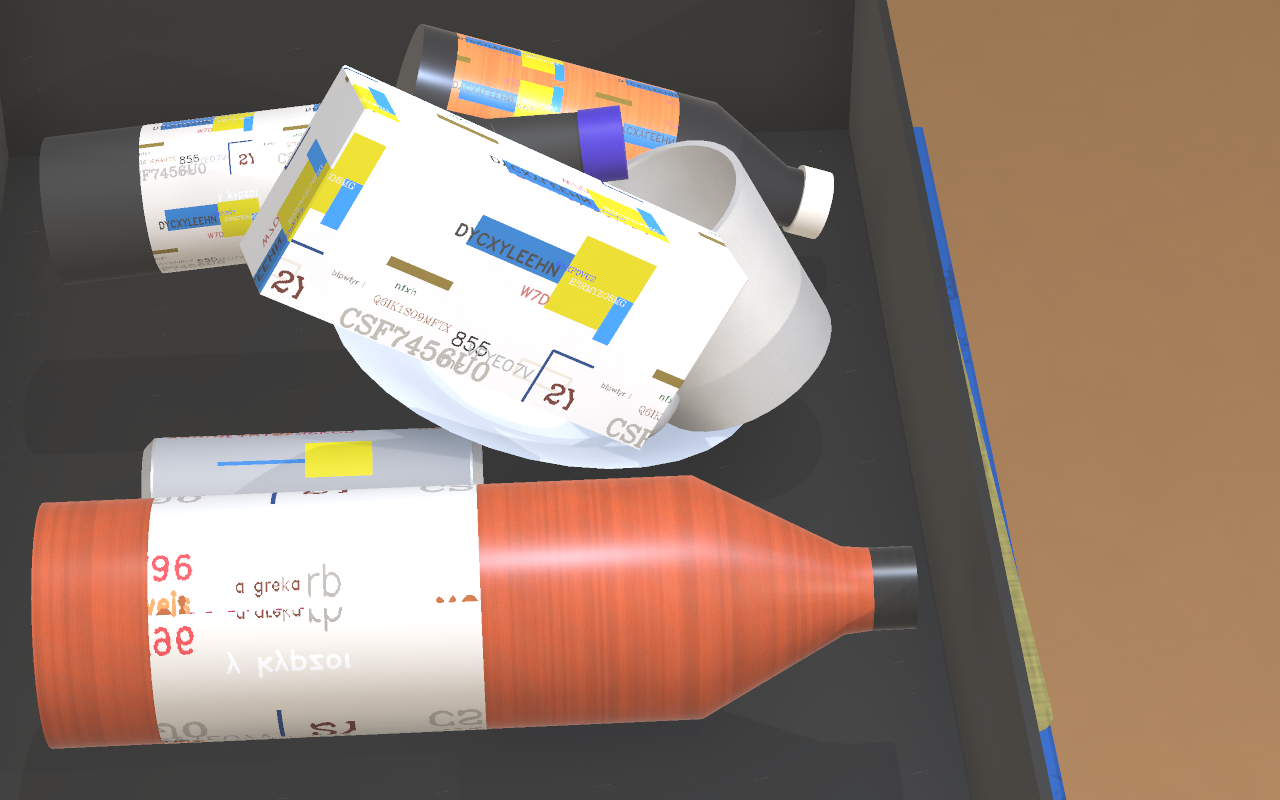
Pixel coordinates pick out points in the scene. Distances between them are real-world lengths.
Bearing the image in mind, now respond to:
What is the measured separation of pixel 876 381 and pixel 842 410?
2.5 centimetres

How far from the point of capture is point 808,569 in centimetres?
122.9

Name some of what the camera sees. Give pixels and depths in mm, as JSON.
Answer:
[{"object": "bottle", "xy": [431, 608], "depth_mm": 1201}]

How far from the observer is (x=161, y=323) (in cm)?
151.1

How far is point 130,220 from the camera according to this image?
137.0 cm

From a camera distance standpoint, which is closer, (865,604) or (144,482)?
(865,604)

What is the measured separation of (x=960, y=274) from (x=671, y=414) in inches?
55.12

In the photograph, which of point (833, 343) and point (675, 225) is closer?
point (675, 225)

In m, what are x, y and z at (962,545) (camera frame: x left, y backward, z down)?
(-0.120, -1.293, 0.054)

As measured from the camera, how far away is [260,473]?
1357mm

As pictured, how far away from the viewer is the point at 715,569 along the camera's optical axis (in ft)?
3.966

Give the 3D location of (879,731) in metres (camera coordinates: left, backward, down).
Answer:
(-0.091, -1.320, 0.126)

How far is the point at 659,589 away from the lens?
1.204m

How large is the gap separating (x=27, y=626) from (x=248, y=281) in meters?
0.232

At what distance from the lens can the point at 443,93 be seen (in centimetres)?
144.1

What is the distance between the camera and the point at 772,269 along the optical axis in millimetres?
1371

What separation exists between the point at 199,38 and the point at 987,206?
4.435 ft

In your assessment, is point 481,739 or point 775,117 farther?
point 775,117
